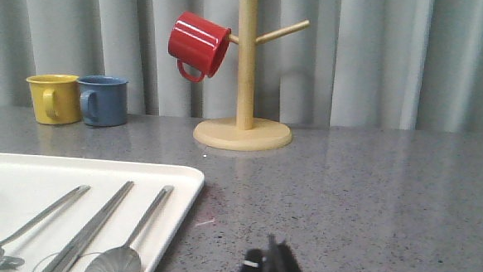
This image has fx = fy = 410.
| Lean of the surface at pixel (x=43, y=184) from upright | 90 deg |
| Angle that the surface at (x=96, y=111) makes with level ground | 86 deg |
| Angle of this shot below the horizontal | 16 deg |
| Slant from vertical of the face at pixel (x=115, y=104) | 2 deg |
